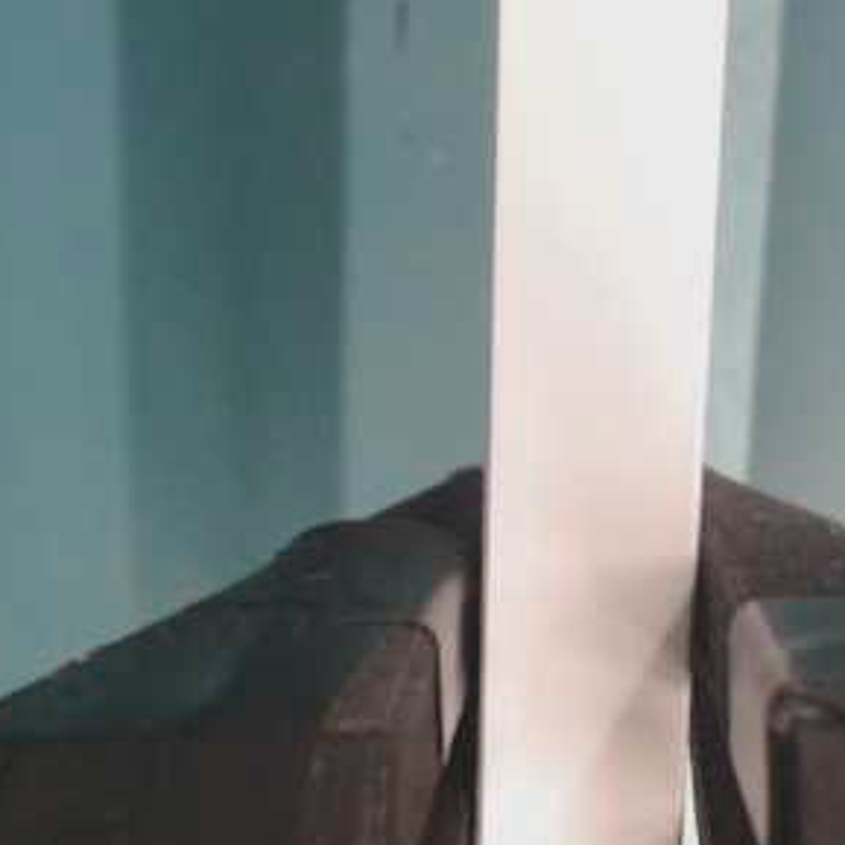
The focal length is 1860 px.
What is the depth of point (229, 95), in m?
0.264
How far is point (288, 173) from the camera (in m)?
0.266
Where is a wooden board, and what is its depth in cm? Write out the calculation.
Pixel: (606, 299)
Opposite edges: (493, 376), (710, 380)
Size in pixels = sqrt((710 - 493)^2 + (380 - 376)^2) = 217 px
Actual size ≈ 1.4 cm
Depth = focal length * actual size / size in pixels = 1860 * 1.4 / 217 = 12.0 cm
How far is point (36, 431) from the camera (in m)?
0.276
